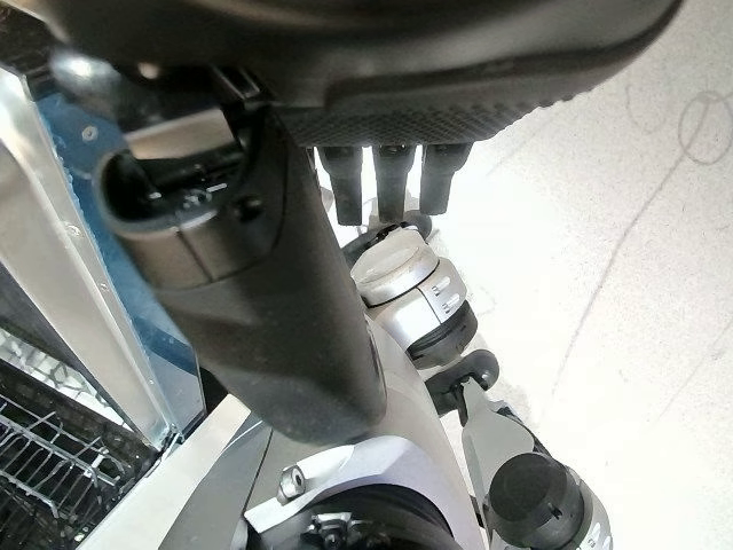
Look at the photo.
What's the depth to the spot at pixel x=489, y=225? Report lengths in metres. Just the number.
0.675
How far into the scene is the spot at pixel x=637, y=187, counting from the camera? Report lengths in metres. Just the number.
0.683
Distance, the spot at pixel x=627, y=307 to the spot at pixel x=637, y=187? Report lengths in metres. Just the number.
0.236
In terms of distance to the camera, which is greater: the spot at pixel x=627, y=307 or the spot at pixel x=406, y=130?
spot at pixel x=627, y=307
